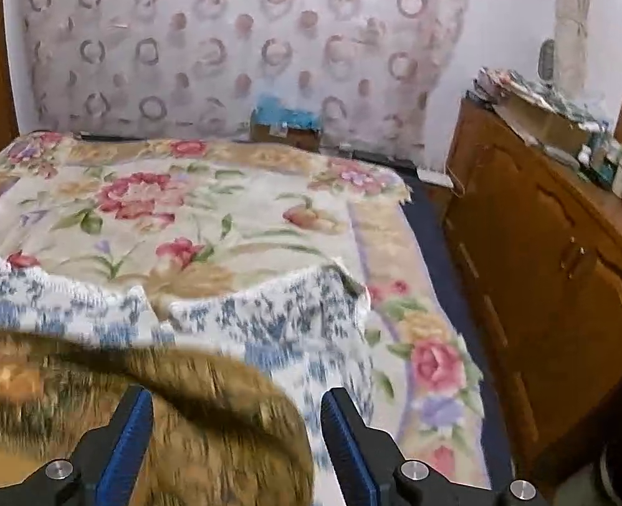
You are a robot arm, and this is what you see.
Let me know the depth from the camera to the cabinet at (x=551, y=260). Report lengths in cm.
About 106.1 cm
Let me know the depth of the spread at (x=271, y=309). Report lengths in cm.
About 66.0 cm
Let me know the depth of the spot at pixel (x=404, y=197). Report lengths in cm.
About 117.9 cm
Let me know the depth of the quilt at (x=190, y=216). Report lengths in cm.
About 88.7 cm
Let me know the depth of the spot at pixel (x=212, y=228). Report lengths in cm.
About 86.3 cm
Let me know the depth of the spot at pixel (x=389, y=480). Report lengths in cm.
About 7.3 cm
